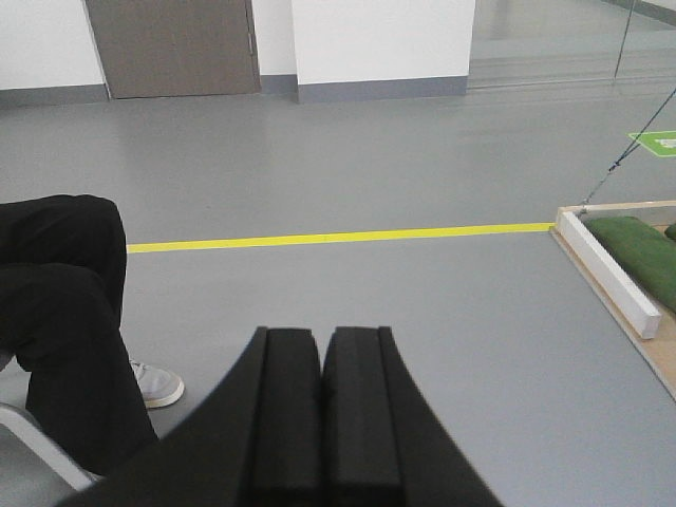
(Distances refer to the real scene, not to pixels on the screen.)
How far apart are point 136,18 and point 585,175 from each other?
2.445 meters

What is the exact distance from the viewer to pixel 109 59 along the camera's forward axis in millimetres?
3042

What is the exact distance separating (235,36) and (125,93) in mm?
758

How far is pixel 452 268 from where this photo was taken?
1598 millimetres

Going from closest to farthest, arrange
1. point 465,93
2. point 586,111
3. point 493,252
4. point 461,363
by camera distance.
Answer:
1. point 461,363
2. point 493,252
3. point 586,111
4. point 465,93

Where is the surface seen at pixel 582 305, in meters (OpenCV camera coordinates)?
(0.693, 0.204, 1.429)

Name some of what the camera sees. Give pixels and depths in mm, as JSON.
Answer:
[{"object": "grey floor", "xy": [423, 318], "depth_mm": 1417}]

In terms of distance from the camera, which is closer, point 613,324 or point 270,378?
point 270,378

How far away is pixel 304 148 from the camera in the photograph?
2428 millimetres

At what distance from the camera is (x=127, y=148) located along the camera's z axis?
8.324 feet

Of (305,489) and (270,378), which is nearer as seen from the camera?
(305,489)

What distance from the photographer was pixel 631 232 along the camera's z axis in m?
1.550

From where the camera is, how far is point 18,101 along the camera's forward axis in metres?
3.148

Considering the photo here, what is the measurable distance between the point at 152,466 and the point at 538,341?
1388 millimetres

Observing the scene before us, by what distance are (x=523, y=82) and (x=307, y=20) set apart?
1.279 metres

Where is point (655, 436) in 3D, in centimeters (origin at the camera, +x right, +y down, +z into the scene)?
(67.7, 42.5, 108.2)

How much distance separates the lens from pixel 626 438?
108.3 centimetres

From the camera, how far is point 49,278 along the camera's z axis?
74.4 centimetres
